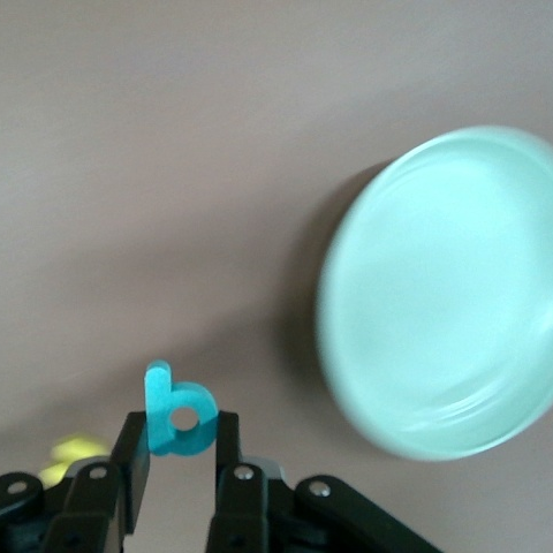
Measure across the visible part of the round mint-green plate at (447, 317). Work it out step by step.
Physical size ≈ 19.7 cm
Opposite edges: (448, 134), (448, 459)
Apparent size = 459 - 134 = 325 px
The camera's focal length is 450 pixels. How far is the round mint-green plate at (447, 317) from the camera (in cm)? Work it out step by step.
Depth = focal length × physical size / apparent size = 450 × 19.7 / 325 = 27.3 cm
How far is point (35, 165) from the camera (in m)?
0.224
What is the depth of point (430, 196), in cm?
27.2
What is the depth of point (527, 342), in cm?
30.2
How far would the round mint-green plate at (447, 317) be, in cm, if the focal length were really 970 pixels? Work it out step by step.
Depth = focal length × physical size / apparent size = 970 × 19.7 / 325 = 58.8 cm
